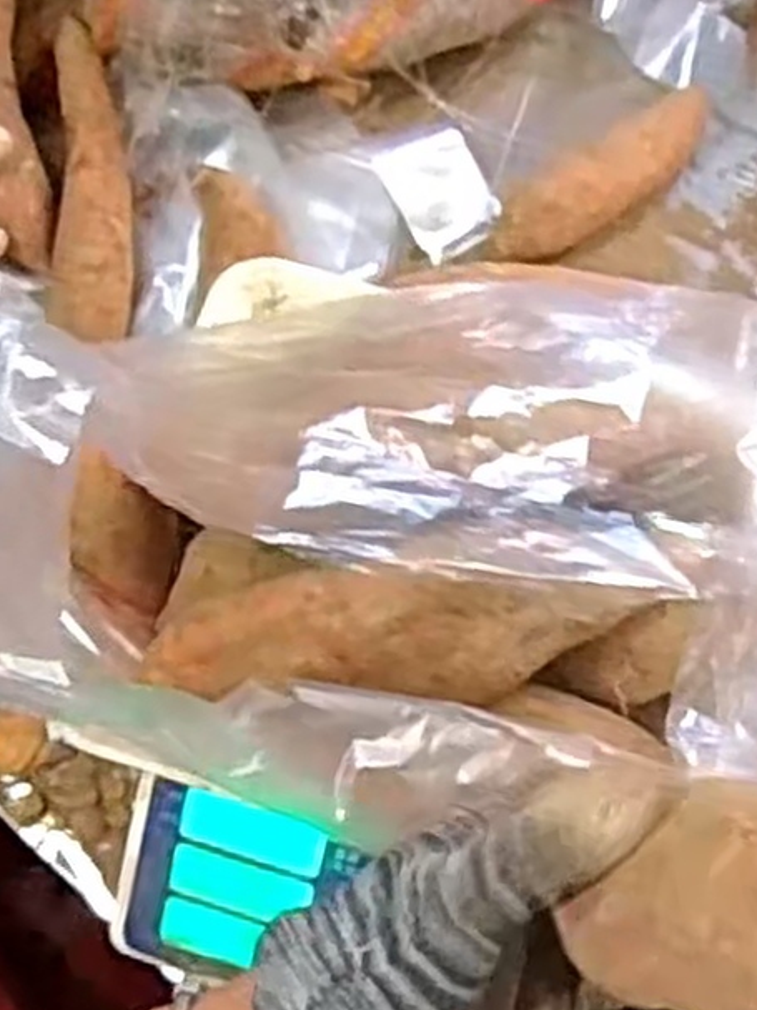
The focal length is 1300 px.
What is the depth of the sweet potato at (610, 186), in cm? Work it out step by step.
Edges: (486, 255), (709, 116)
Real span ~ 13.0 cm
Span in the image = sqrt((709 - 486)**2 + (255 - 116)**2) = 263 px
Distance from the camera = focal length * real span / span in the image = 1300 * 13.0 / 263 = 64.3 cm
